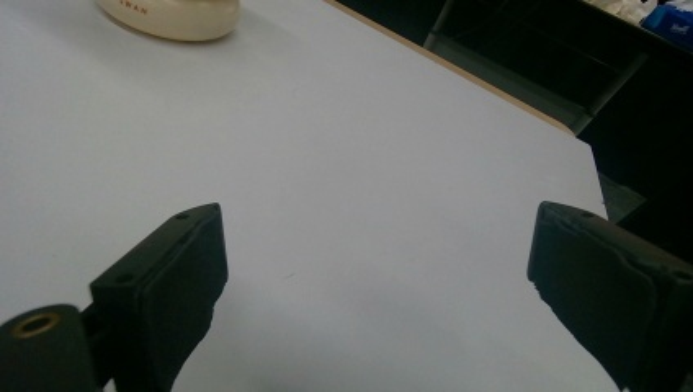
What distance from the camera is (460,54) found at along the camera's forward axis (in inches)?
66.16

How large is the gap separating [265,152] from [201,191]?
4.9cm

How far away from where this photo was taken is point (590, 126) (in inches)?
60.58

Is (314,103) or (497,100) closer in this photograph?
(314,103)

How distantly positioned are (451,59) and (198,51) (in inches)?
65.71

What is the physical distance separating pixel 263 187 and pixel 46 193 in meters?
0.09

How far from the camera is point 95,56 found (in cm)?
21.9

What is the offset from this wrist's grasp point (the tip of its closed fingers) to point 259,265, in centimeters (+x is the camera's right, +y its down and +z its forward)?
(-4.7, 2.4, 4.3)

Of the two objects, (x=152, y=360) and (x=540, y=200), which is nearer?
(x=152, y=360)

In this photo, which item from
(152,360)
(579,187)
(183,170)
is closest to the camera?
(152,360)

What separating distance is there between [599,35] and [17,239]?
187.5 cm

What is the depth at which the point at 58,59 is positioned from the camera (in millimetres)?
205

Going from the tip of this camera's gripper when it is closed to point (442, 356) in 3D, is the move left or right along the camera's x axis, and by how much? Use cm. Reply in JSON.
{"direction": "right", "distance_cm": 3.3}

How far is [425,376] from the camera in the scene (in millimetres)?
146

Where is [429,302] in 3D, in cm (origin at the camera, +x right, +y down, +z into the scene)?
(4.0, 5.2, 17.3)

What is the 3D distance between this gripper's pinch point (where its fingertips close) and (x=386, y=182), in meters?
0.12

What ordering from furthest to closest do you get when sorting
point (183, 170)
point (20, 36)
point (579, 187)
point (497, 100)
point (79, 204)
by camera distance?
point (497, 100), point (579, 187), point (20, 36), point (183, 170), point (79, 204)

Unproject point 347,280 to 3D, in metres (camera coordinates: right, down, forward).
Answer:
(0.001, 0.040, 0.166)

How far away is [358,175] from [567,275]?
0.15 m

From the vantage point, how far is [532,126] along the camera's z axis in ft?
1.26

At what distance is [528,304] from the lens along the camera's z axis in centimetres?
19.4

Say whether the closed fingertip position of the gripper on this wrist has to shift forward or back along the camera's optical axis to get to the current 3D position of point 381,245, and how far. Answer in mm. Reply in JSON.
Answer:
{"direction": "forward", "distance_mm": 76}

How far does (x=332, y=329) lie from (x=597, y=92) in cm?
184.0

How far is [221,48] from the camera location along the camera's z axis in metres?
0.28

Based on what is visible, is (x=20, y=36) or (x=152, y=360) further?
(x=20, y=36)

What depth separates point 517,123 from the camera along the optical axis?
378mm

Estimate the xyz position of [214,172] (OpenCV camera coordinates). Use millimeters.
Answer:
(-68, -12, 185)
